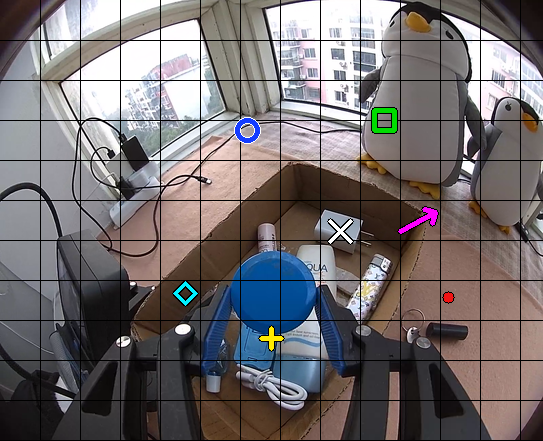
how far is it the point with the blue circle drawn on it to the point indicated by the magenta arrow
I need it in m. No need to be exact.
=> 0.43
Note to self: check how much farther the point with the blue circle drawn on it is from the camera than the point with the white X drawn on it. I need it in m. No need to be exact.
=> 0.25
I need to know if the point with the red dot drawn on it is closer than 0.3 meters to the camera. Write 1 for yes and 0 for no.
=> 1
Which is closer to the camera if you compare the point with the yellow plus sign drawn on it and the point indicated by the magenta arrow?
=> point with the yellow plus sign drawn on it
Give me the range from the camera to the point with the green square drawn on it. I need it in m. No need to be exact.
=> 0.24
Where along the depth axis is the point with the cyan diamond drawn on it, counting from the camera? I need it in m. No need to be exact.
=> 0.20
